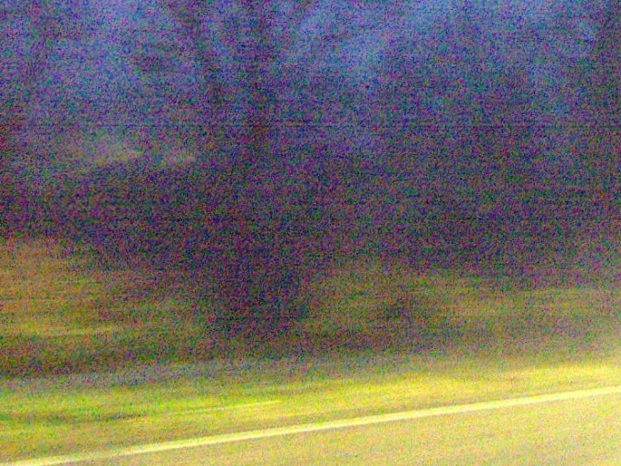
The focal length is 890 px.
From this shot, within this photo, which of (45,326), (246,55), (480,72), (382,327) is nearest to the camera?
(45,326)

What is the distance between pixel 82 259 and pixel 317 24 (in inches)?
1135

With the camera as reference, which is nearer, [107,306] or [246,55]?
[107,306]

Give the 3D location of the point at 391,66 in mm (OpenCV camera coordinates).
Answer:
(4773, -9493, 53107)

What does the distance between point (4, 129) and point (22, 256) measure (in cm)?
2988

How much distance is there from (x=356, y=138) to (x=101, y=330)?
91.5 ft

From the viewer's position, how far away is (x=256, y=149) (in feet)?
127

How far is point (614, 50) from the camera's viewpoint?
43.4 metres

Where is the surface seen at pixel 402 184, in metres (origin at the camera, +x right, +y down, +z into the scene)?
(4.61, -2.29, 44.59)

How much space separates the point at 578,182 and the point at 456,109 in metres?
12.9

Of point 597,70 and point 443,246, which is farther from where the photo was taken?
point 597,70

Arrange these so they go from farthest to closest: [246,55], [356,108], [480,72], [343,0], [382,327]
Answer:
[356,108] > [480,72] > [246,55] > [343,0] > [382,327]

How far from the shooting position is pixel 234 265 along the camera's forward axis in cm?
3845

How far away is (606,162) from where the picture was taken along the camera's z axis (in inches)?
1716

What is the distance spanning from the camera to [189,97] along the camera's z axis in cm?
3836

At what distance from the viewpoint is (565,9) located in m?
42.0

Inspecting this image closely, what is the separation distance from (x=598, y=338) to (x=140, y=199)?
30701 mm

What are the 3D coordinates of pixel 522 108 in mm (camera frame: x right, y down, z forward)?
(10637, -6035, 43977)

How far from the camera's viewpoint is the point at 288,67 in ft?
126

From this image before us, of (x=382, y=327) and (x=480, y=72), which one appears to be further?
(x=480, y=72)

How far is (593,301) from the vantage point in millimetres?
11321

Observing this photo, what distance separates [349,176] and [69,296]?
2801cm

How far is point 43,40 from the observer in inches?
1614
